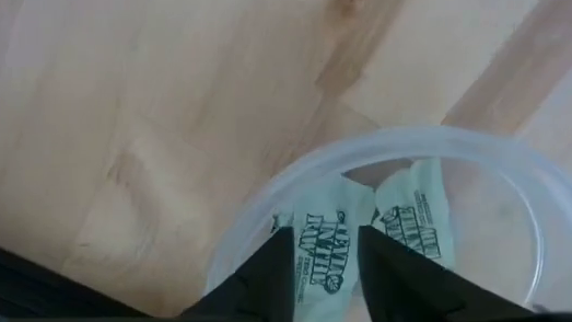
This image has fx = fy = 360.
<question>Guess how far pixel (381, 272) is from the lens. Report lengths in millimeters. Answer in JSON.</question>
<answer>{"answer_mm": 83}</answer>
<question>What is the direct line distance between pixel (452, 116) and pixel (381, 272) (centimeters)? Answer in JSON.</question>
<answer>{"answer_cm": 7.0}</answer>
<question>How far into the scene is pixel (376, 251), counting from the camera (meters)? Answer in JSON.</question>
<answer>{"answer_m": 0.086}</answer>
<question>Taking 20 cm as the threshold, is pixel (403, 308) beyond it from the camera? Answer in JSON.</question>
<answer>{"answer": false}</answer>
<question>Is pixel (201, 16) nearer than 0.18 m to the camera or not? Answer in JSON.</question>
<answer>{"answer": true}</answer>
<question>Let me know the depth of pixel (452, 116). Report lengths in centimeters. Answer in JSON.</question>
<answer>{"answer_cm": 12.6}</answer>
